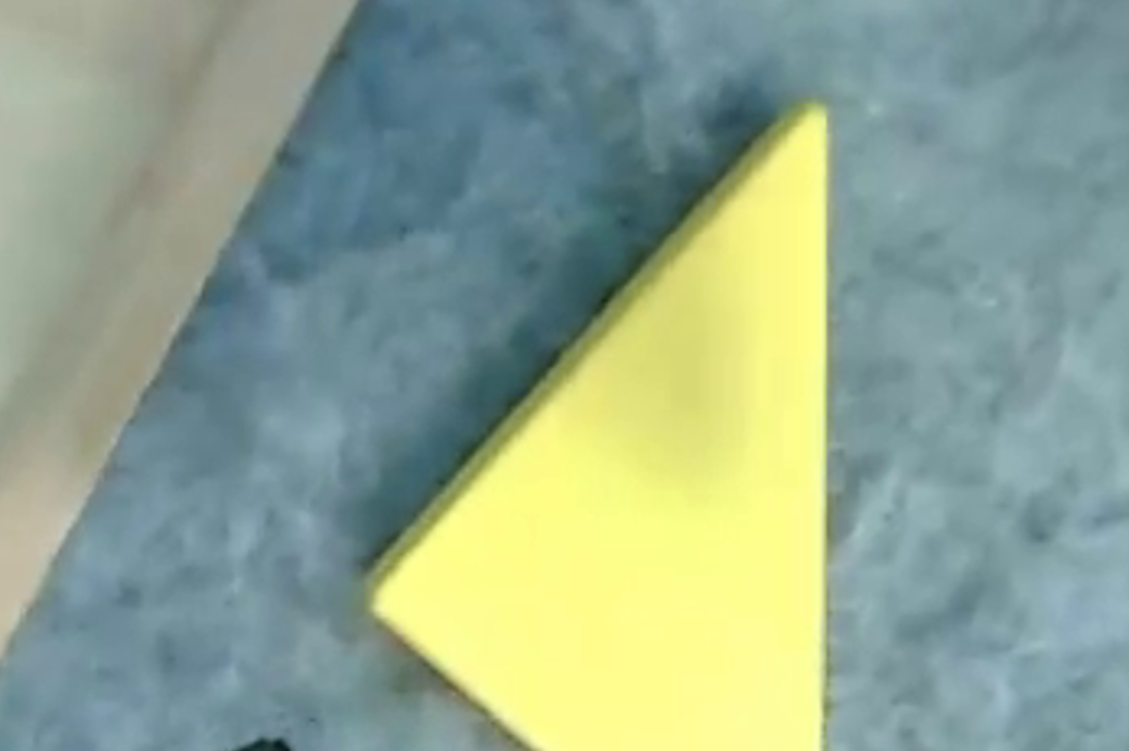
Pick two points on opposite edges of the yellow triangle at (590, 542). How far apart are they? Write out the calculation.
Real size: about 4.6 cm
Edges: (401, 542), (824, 542)
Size in pixels = 824 - 401 = 423 px
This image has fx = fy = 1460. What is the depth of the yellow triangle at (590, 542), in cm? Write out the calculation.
Depth = focal length * real size / size in pixels = 1460 * 4.6 / 423 = 15.9 cm
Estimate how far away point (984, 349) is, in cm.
16.4
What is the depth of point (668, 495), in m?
0.155
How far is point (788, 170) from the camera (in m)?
0.149
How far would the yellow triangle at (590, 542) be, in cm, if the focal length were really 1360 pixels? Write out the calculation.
Depth = focal length * real size / size in pixels = 1360 * 4.6 / 423 = 14.8 cm
